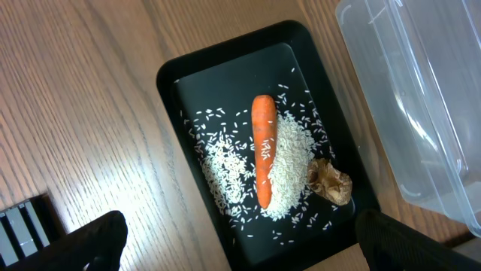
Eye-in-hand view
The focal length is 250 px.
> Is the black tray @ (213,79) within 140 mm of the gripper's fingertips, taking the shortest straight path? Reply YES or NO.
NO.
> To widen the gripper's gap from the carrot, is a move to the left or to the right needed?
left
